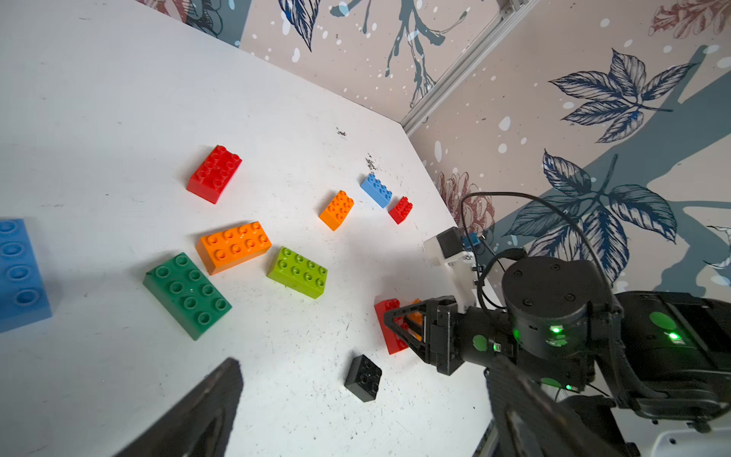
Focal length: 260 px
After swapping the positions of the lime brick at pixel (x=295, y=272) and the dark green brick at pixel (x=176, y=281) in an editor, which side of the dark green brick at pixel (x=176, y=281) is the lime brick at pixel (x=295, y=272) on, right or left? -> left
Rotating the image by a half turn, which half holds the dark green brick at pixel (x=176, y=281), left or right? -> right
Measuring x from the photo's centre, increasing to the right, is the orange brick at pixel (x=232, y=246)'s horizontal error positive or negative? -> negative
